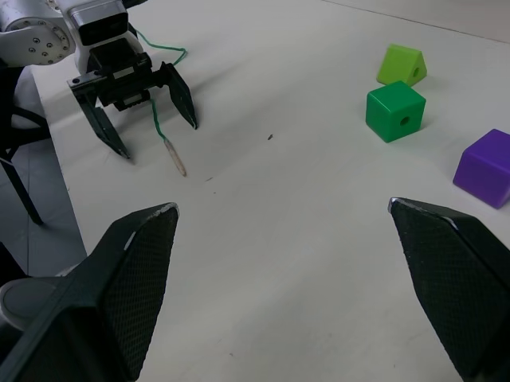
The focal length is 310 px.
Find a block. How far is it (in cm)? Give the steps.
Pixel: (395, 107)
Edge pixels: (367, 121), (425, 99)
Span in the image = √((425 − 367)² + (121 − 99)²) = 62 px
Physical span ≈ 4.2 cm
Depth = focal length × physical span / span in the image = 310 × 4.2 / 62 = 21.0 cm
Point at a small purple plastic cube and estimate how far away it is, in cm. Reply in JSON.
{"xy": [482, 175], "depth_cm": 17.2}
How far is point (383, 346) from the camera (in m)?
0.137
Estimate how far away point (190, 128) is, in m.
0.292
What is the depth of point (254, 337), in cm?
15.7
